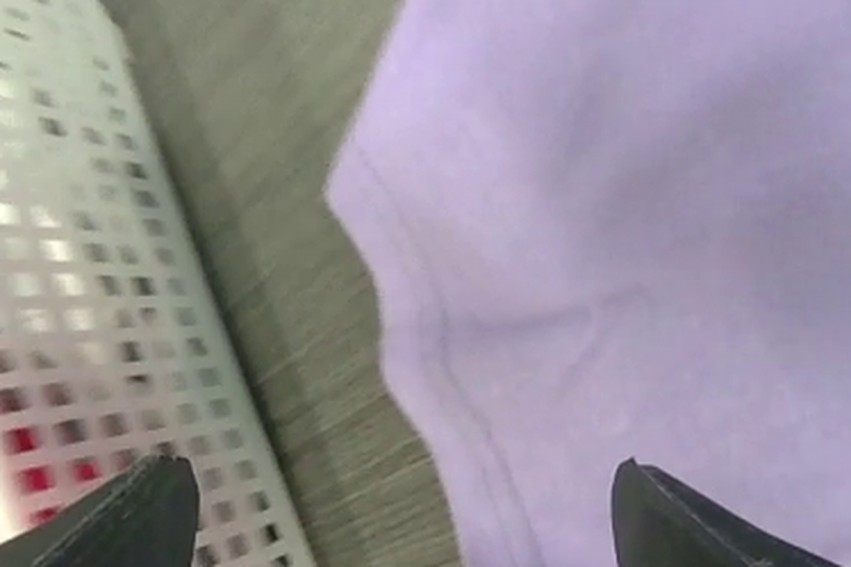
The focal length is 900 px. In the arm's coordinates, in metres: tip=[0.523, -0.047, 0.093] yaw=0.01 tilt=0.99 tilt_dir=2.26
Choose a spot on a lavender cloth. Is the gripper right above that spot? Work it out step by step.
Lavender cloth: pixel (742, 181)
Where the gripper would land: (638, 407)
Error right in the picture ≈ 0.022 m
Error up in the picture ≈ 0.050 m
Picture right, in the arm's axes = (cos(yaw), sin(yaw)) = (cos(0.01), sin(0.01)) = (1.000, 0.010)
Picture up, in the arm's axes = (-sin(yaw), cos(yaw)) = (-0.010, 1.000)
Move = error right × picture right + error up × picture up = 0.022 × (1.000, 0.010) + 0.050 × (-0.010, 1.000) = (0.021, 0.050) m
Target = tip + move = (0.523, -0.047) + (0.021, 0.050) = (0.544, 0.003) m
Length of the move = √(0.021² + 0.050²) = 0.054 m
Lined up (within 0.02 m)? 0.054 ≥ 0.02, so no
